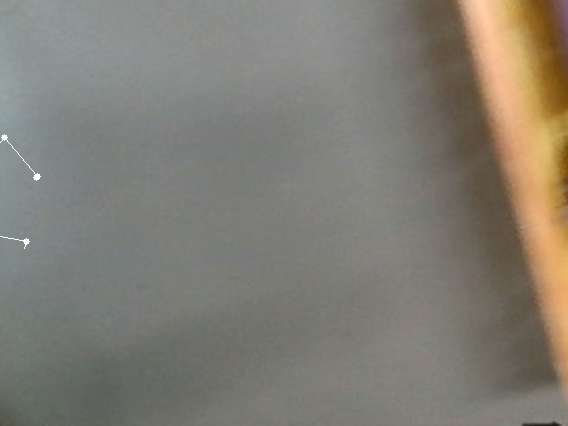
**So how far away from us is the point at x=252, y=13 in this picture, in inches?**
13

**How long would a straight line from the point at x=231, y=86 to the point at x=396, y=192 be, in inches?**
3

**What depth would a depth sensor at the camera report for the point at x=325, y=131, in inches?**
14

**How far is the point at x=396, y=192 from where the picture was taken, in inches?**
14

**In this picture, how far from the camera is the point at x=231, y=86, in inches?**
14

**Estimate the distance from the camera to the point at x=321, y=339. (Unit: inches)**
15

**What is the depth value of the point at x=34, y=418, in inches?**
15

